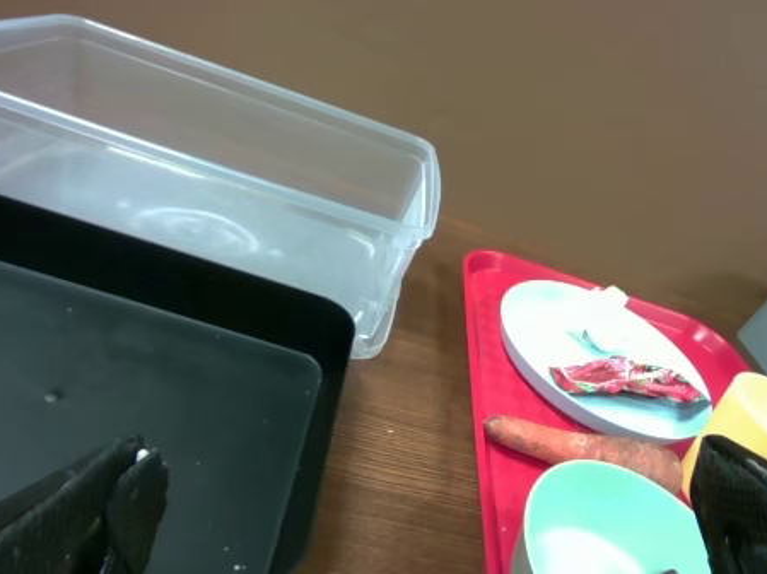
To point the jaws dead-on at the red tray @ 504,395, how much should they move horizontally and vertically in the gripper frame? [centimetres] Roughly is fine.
5 centimetres right, 18 centimetres down.
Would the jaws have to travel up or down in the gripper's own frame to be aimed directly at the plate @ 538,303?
Down.
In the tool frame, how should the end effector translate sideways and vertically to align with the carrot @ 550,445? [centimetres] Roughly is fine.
8 centimetres right, 17 centimetres down.
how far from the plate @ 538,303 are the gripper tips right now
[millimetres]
420 millimetres.
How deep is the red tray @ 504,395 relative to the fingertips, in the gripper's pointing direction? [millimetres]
242 millimetres.
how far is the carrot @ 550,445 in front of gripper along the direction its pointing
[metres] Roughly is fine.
0.19 metres.
